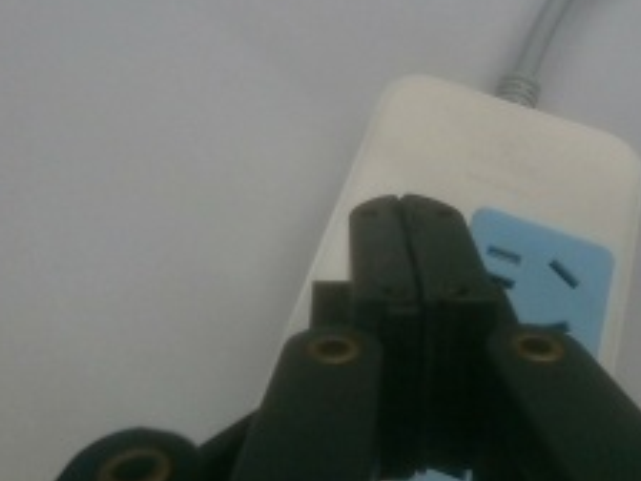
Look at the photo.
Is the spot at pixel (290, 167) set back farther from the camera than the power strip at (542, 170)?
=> Yep
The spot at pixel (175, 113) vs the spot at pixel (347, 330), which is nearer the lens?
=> spot at pixel (347, 330)
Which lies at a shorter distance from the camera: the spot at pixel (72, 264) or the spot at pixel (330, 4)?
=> spot at pixel (72, 264)
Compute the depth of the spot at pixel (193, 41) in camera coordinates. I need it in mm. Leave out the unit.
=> 201
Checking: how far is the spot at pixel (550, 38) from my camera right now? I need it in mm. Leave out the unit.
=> 187
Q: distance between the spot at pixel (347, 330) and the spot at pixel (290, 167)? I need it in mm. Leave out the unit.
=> 114
